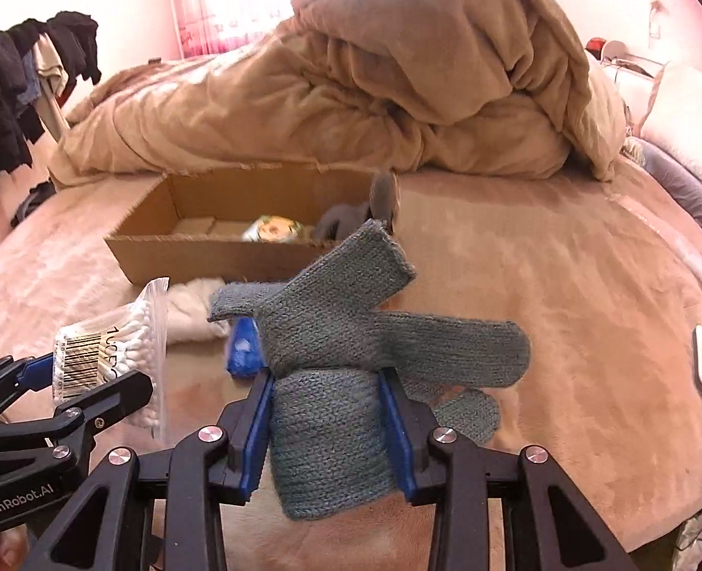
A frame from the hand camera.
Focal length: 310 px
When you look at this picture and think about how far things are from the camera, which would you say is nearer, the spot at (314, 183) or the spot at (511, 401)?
The spot at (511, 401) is the nearer one.

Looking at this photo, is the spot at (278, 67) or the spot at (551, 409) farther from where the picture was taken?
Farther: the spot at (278, 67)

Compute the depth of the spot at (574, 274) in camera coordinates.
The depth is 27.7 cm.

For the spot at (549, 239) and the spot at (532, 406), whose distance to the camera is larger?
It would be the spot at (549, 239).

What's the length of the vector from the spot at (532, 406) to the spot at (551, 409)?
Close to 1.7 cm.

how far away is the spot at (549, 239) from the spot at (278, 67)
About 42.4 cm apart.

